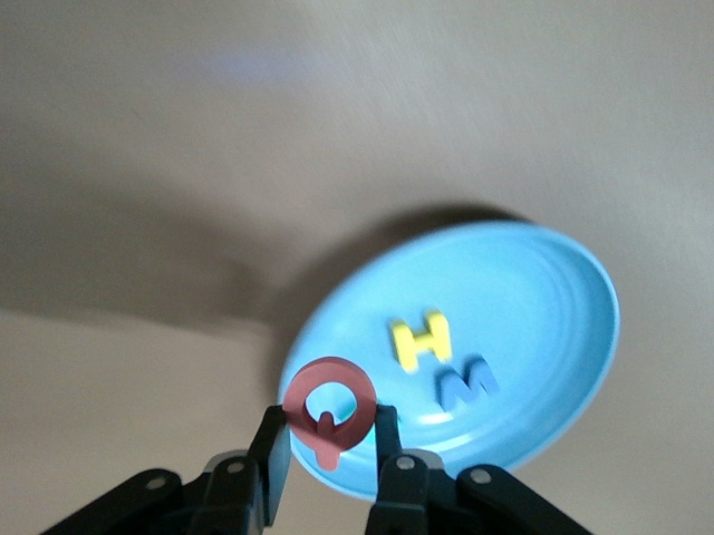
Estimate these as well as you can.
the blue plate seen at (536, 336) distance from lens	26 cm
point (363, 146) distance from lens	19 cm
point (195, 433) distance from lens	24 cm
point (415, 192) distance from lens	20 cm
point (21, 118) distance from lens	16 cm
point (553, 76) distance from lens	19 cm
